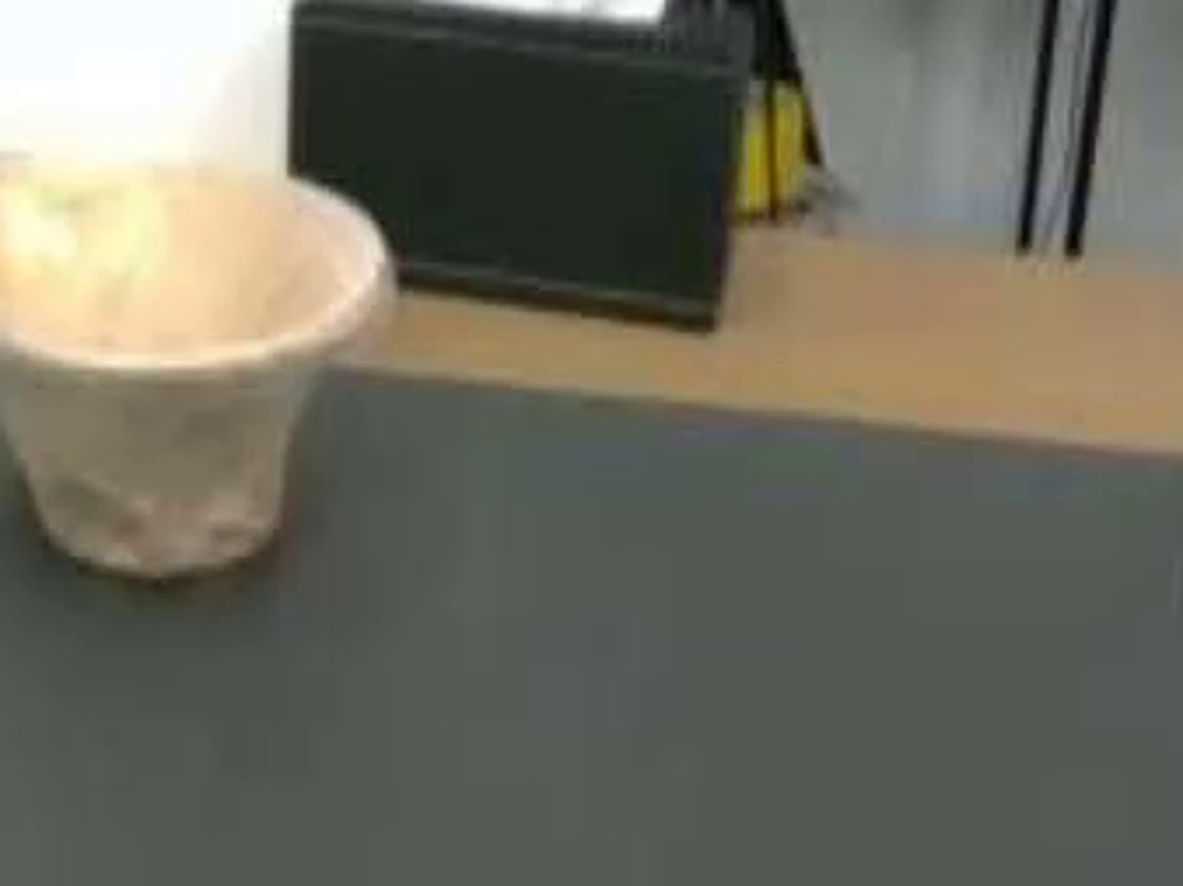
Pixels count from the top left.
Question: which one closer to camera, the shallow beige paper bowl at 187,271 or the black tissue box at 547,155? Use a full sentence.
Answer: Out of the shallow beige paper bowl at 187,271 and the black tissue box at 547,155, closest to the camera is the shallow beige paper bowl.

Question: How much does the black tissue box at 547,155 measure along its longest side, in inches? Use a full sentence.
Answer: Taking its longest dimension, the black tissue box at 547,155 measures about 7.7 in.

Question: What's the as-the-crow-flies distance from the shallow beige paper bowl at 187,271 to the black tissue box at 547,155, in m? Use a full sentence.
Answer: The shallow beige paper bowl at 187,271 and the black tissue box at 547,155 sit about 0.208 m from each other.

